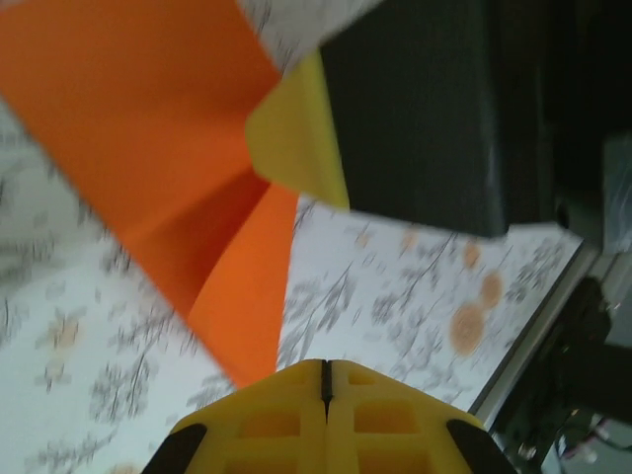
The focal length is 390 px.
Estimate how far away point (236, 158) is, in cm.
17.9
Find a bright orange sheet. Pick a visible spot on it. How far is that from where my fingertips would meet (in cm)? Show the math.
Where the fingertips would meet: at (326, 378), depth ≈ 9.4 cm
Bright orange sheet: at (136, 91), depth ≈ 15.8 cm
Forward = object depth - fingertip depth = 15.8 - 9.4 = 6.4 cm
Right of the fingertips ≈ -7.7 cm
Down from the fingertips ≈ -9.5 cm
Total distance = sqrt(forward^2 + right^2 + down^2) = sqrt(6.4^2 + (-7.7)^2 + (-9.5)^2) = 13.8 cm
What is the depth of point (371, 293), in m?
0.234
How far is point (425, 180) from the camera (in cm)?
8.0
